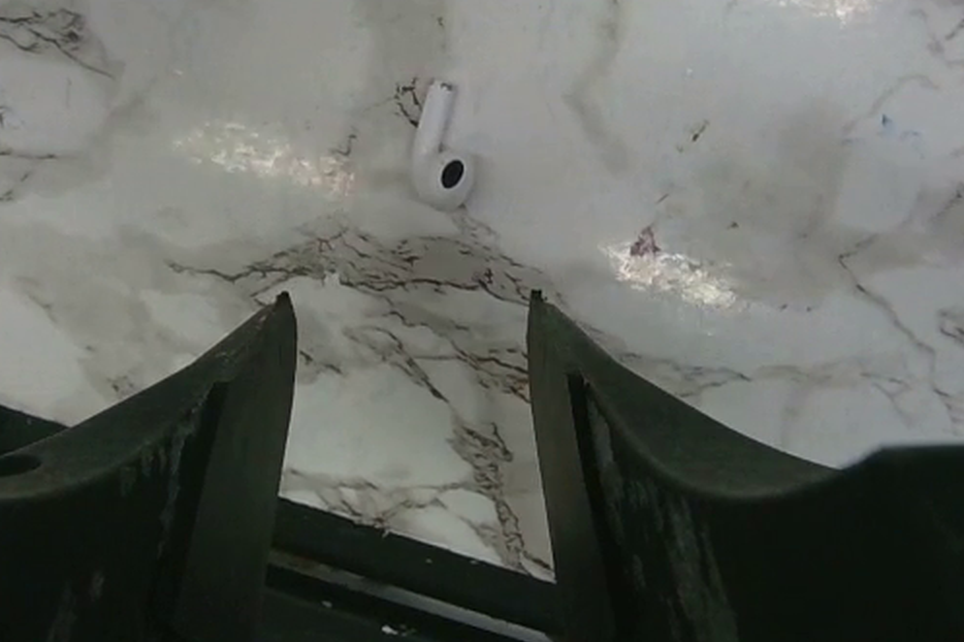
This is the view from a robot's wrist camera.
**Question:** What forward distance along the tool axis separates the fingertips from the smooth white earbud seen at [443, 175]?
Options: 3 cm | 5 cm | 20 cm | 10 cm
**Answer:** 5 cm

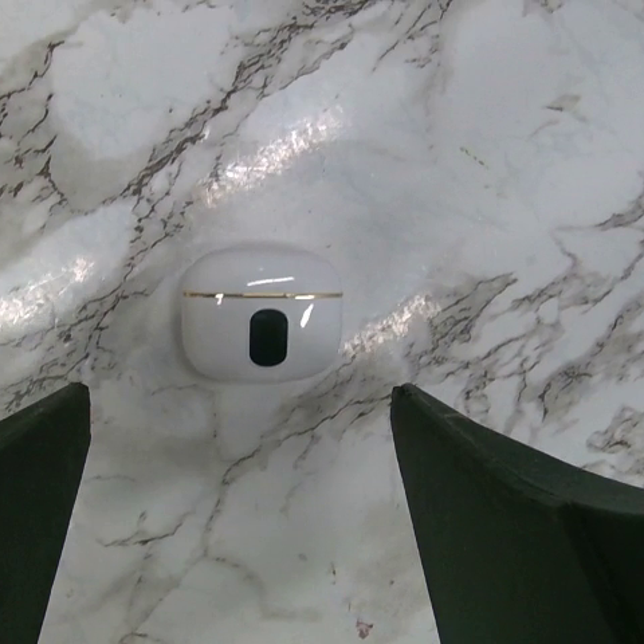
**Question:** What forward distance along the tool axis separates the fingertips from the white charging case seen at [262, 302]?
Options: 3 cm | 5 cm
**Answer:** 3 cm

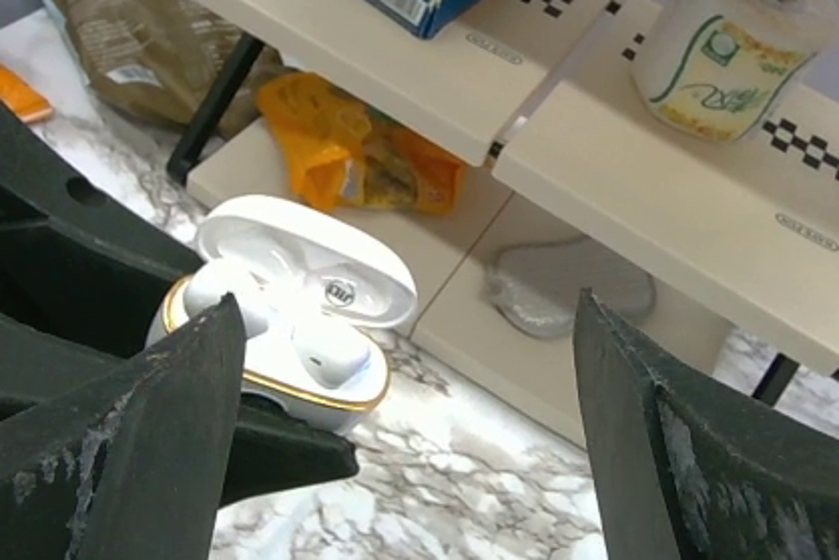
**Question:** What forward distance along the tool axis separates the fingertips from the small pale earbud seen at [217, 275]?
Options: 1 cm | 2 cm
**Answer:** 2 cm

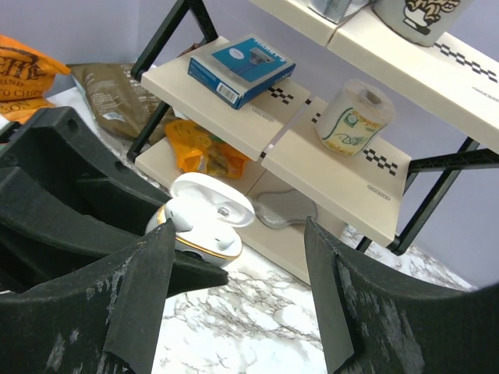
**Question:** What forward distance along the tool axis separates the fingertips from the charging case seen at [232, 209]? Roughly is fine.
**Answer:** 3 cm

